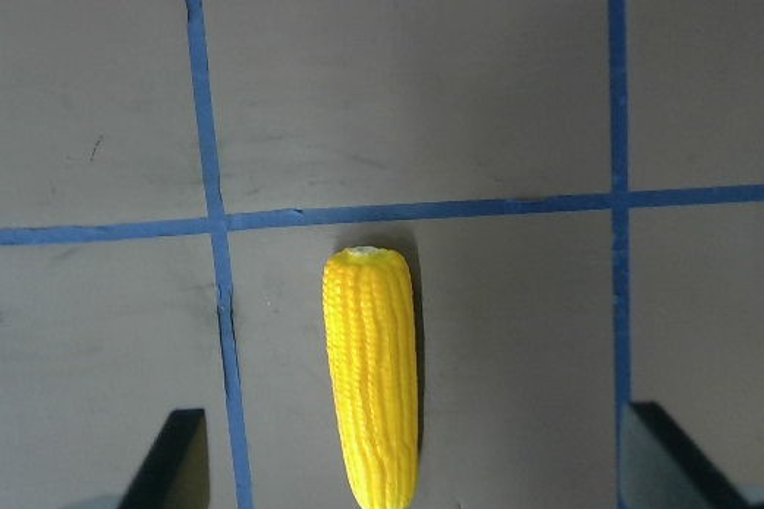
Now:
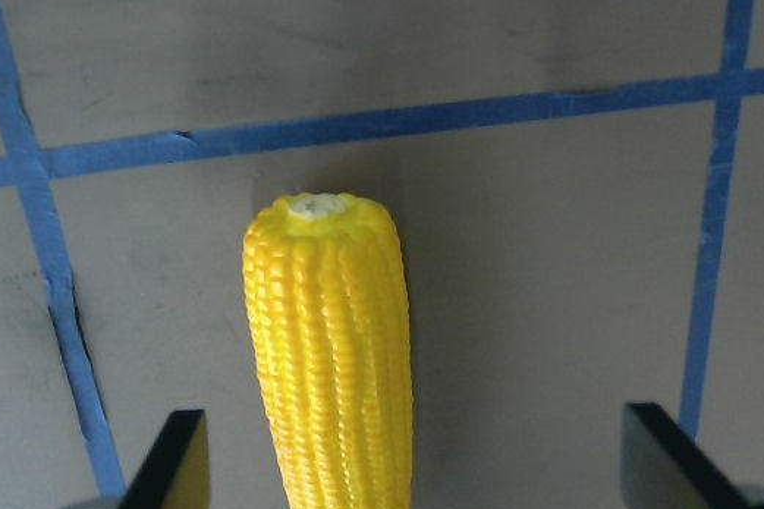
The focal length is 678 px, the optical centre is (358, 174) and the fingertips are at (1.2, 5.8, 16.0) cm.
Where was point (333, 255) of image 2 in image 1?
[368, 273]
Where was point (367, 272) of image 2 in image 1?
[386, 283]
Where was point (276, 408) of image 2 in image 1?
[335, 366]
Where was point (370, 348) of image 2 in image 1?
[386, 329]
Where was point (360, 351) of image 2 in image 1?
[380, 330]
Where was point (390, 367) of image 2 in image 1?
[399, 344]
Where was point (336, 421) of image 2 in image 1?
[367, 375]
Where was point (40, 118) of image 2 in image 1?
[227, 197]
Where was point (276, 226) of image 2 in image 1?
[341, 258]
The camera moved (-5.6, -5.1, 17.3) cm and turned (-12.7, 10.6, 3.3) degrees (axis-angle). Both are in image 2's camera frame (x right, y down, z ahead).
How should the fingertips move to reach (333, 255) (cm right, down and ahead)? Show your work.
In image 1: (368, 273)
Lens distortion: small
With the camera's turn undone = (368, 273) rotated by (12.7, -10.6, -3.3) degrees = (243, 125)
Parallax in y = 125 - 255 = -130 px
Pixels from centre = 125 - 174 = -49 px
Depth = (focal length * move down - pixels from centre * move ahead) / parallax = (678 * (-5.1) - (-49) * 17.3) / (-130) = (-3457.8 - (-847.7)) / (-130) = -2610.1 / (-130) = 20.1 cm
Right of the camera = (x - centre x) * depth / focal length = (333 - 358) * 20.1 / 678 = -0.7 cm
Down from the camera = (y - centre y) * depth / focal length = (255 - 174) * 20.1 / 678 = 2.4 cm
Offset = (right, down, depth) - fingertips = (-0.7, 2.4, 20.1) - (1.2, 5.8, 16.0) = (-1.9, -3.4, 4.1) cm
Between the fingers? no
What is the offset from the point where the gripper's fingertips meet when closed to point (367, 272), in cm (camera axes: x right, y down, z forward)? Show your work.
In image 1: (386, 283)
Lens distortion: small
With the camera's turn undone = (386, 283) rotated by (12.7, -10.6, -3.3) degrees = (262, 134)
Parallax in y = 134 - 272 = -138 px
Pixels from centre = 134 - 174 = -40 px
Depth = (focal length * move down - pixels from centre * move ahead) / parallax = (678 * (-5.1) - (-40) * 17.3) / (-138) = (-3457.8 - (-692)) / (-138) = -2765.8 / (-138) = 20.0 cm
Right of the camera = (x - centre x) * depth / focal length = (367 - 358) * 20.0 / 678 = 0.3 cm
Down from the camera = (y - centre y) * depth / focal length = (272 - 174) * 20.0 / 678 = 2.9 cm
Offset = (right, down, depth) - fingertips = (0.3, 2.9, 20.0) - (1.2, 5.8, 16.0) = (-0.9, -2.9, 4.0) cm
Between the fingers? no
